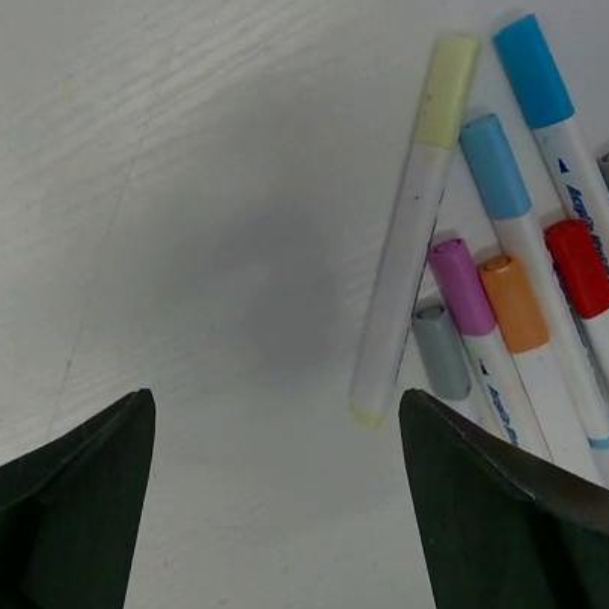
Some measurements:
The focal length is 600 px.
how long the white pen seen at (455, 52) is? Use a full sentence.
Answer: Tip to tip, the white pen seen at (455, 52) measures about 126 mm.
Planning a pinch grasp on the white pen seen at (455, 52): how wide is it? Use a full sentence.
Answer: A gripper closing on the white pen seen at (455, 52) needs an opening of about 13 mm.
